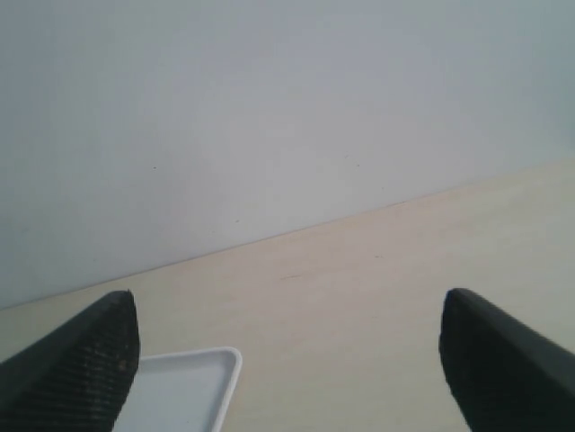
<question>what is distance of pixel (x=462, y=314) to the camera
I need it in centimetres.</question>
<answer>about 10.8 centimetres</answer>
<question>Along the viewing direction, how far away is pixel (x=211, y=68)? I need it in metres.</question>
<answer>about 0.627 metres</answer>
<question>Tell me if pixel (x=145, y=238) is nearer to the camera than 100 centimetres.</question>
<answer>yep</answer>
